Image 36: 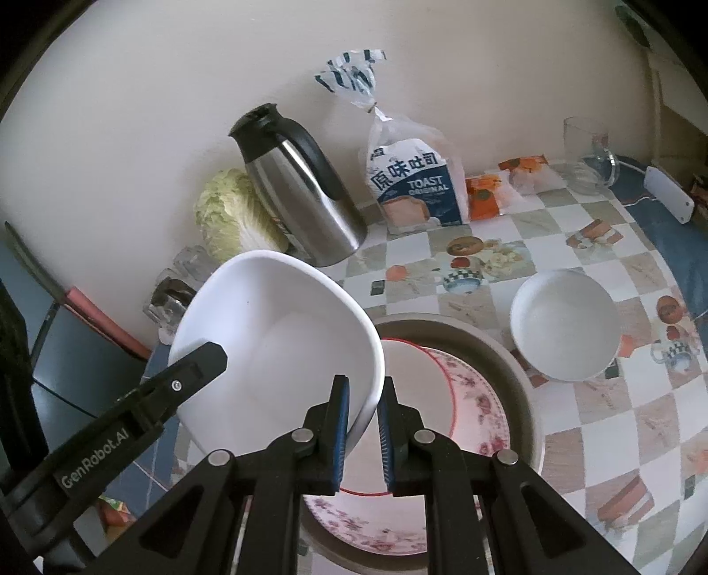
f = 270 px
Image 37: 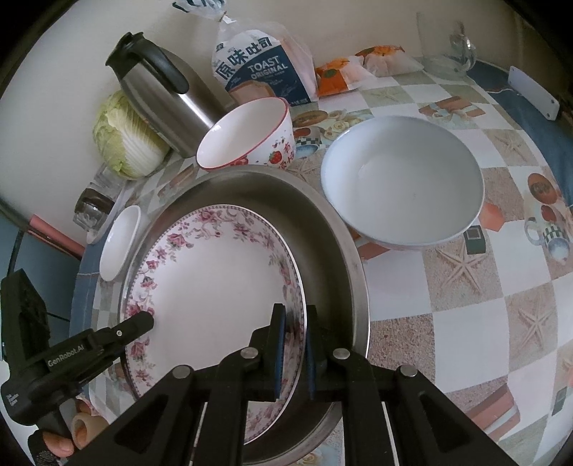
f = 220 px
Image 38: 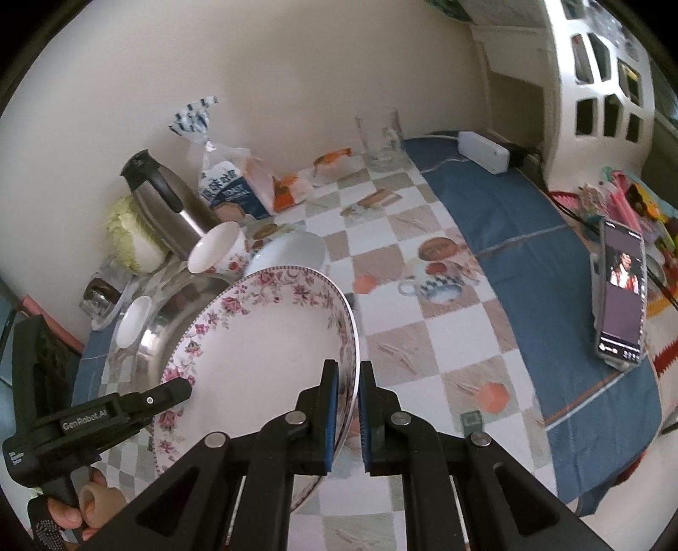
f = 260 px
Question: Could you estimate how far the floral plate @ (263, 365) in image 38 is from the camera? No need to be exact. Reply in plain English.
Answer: I'd say 7 inches.

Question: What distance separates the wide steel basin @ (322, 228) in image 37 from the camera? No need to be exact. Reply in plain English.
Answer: I'd say 5 inches.

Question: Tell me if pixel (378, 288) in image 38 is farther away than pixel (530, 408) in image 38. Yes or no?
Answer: yes

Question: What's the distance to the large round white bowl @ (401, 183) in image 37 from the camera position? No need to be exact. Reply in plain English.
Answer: Looks like 6 inches.

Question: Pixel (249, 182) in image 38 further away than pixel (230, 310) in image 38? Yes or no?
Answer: yes

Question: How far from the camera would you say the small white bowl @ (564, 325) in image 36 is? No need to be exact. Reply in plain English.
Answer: Roughly 8 inches from the viewpoint.

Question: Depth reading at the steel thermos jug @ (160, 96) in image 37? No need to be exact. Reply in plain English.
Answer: About 9 inches.

